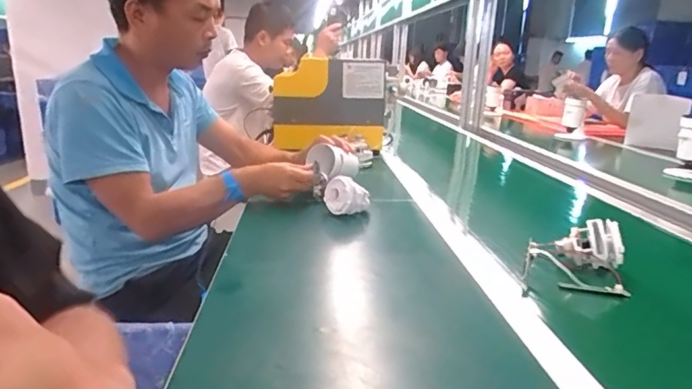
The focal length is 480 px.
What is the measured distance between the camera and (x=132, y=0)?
2.873 ft

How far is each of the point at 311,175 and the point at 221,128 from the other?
14.27 inches

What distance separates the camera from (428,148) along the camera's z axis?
227.3cm

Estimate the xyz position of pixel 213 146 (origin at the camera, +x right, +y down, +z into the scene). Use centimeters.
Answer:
(-34.5, -12.6, 126.0)

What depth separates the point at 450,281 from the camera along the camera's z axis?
2.104 ft

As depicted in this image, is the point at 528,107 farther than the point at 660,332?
Yes

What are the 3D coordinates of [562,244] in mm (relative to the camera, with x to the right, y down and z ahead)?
(306, 71, 686)

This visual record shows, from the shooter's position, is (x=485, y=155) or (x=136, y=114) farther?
(x=485, y=155)

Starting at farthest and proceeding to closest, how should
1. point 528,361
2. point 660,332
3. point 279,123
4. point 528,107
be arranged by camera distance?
point 528,107 → point 279,123 → point 660,332 → point 528,361

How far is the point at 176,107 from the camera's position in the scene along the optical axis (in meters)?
1.068

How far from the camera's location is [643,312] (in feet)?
2.634

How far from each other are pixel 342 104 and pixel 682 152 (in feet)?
2.989

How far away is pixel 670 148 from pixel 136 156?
1.530 meters

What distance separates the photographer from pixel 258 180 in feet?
3.056

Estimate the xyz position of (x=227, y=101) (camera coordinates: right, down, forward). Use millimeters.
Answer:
(-484, -382, 1984)

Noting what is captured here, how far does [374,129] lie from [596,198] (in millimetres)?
626

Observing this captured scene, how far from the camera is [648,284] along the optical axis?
2.617ft

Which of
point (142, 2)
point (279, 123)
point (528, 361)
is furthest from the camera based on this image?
point (279, 123)

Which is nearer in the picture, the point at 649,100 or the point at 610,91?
the point at 649,100

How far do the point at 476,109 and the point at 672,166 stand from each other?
1.425m

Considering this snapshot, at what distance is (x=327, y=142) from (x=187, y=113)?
346mm

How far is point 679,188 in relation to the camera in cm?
131.4

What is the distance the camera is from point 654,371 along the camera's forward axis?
2.638 feet
